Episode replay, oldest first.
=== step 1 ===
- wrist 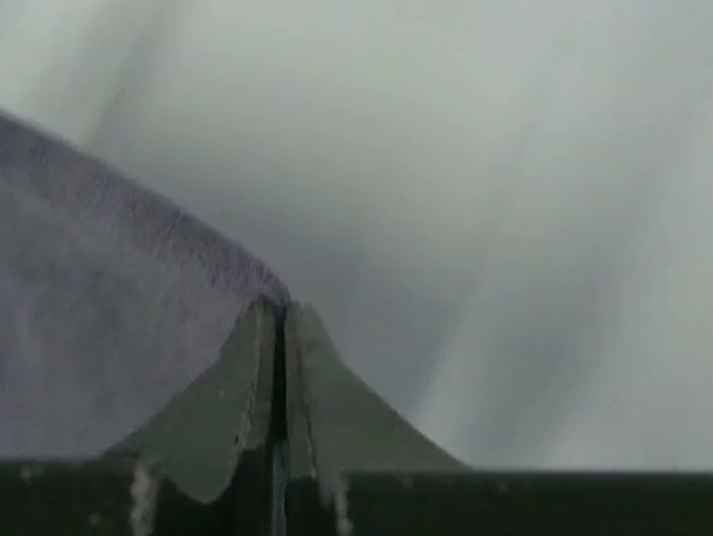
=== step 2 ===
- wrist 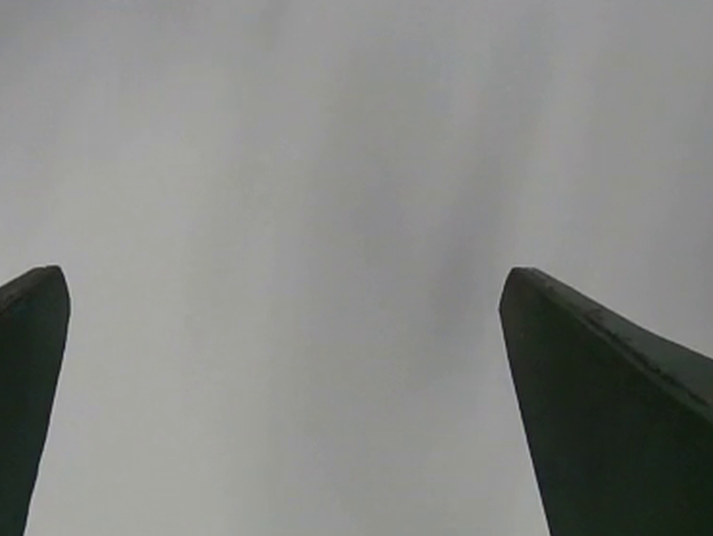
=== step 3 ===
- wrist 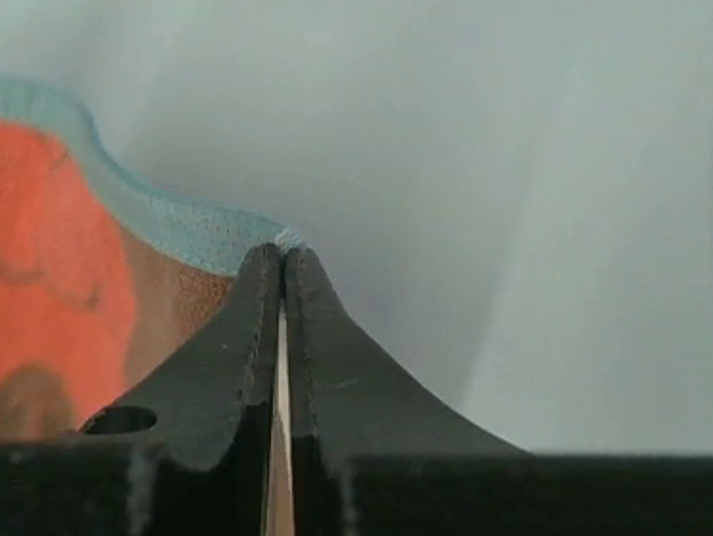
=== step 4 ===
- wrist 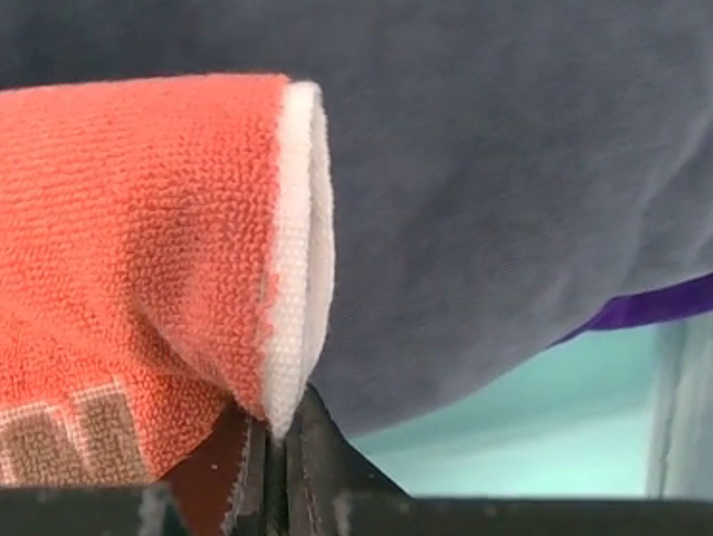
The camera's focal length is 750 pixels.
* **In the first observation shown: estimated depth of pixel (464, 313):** 320 mm
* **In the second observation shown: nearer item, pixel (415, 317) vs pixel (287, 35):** pixel (415, 317)
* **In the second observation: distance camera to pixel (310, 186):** 473 mm
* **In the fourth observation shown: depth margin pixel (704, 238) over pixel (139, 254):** 123 mm
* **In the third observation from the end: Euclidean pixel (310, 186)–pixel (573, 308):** 355 mm
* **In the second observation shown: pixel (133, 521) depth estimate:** 448 mm
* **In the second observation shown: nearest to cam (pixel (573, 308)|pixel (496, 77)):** pixel (573, 308)
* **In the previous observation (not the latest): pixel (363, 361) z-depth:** 97 mm
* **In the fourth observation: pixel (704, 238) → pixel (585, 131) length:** 57 mm
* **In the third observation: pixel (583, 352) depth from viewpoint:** 377 mm
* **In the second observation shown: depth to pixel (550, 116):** 446 mm
